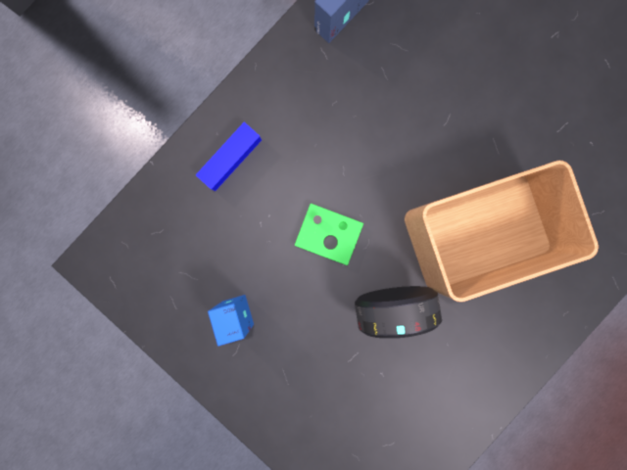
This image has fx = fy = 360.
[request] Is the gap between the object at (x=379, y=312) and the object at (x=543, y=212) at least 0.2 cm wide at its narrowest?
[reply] yes
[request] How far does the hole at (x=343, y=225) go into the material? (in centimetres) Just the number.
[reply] 0.8
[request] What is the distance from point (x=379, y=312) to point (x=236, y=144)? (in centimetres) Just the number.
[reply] 23.7
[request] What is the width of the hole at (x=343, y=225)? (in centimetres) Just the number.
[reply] 1.0
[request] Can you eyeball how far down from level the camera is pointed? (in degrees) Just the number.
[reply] 89
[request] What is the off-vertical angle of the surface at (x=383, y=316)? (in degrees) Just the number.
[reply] 60
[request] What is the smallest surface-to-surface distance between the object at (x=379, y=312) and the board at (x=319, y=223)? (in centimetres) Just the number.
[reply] 3.6
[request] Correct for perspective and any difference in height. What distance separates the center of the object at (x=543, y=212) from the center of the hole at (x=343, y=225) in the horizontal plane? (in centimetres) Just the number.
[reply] 15.7
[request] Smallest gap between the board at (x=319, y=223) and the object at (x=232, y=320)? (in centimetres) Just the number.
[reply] 8.1
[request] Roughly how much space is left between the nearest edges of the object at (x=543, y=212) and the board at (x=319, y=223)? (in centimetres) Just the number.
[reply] 4.9
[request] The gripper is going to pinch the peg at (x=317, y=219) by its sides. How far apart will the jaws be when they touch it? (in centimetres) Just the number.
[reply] 1.0
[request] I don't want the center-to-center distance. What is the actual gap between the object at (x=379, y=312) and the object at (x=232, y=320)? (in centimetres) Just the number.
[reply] 11.5
